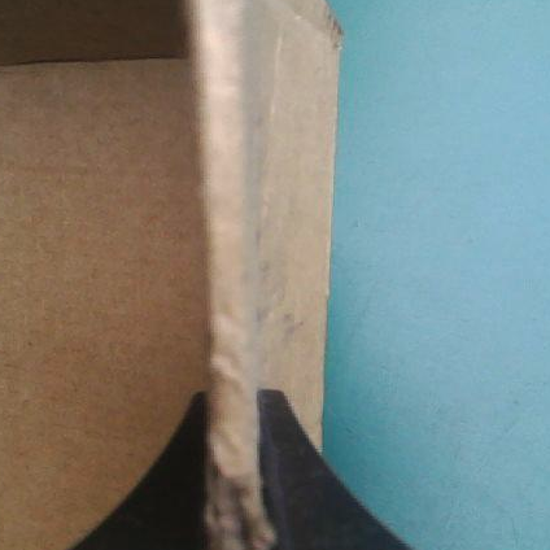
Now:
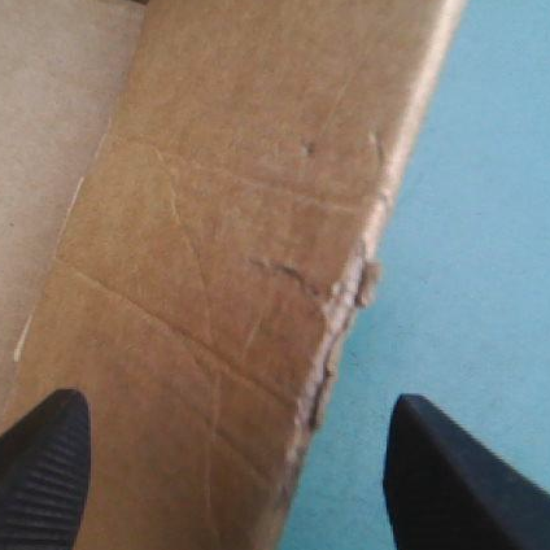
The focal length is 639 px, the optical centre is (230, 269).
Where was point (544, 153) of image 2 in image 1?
[472, 274]
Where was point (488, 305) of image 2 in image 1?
[457, 383]
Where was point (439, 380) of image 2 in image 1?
[432, 443]
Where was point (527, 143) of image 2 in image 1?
[459, 269]
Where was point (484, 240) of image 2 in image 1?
[444, 338]
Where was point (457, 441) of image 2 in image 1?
on the gripper
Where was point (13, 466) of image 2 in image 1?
on the gripper
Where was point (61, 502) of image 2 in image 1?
on the gripper
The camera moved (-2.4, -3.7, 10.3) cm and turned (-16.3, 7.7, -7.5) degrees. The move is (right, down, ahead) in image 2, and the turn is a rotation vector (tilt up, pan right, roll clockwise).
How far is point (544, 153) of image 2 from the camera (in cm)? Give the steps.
In image 1: (472, 274)
Lens distortion: small
Without the rotation = (472, 274) rotated by (16.3, -7.7, 7.5) degrees = (393, 118)
Disparity in x = 393 - 544 = -151 px
Pixels from centre = 393 - 230 = 163 px
Depth = (focal length · move right - pixels from centre · move ahead) / disparity = (639 · (-2.4) - 163 · 10.3) / (-151) = (-1533.6 - 1678.9) / (-151) = -3212.5 / (-151) = 21.3 cm
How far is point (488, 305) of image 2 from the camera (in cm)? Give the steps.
In image 1: (457, 383)
Lens distortion: small
Without the rotation = (457, 383) rotated by (16.3, -7.7, 7.5) degrees = (357, 221)
Disparity in x = 357 - 488 = -131 px
Pixels from centre = 357 - 230 = 127 px
Depth = (focal length · move right - pixels from centre · move ahead) / disparity = (639 · (-2.4) - 127 · 10.3) / (-131) = (-1533.6 - 1308.1) / (-131) = -2841.7 / (-131) = 21.7 cm
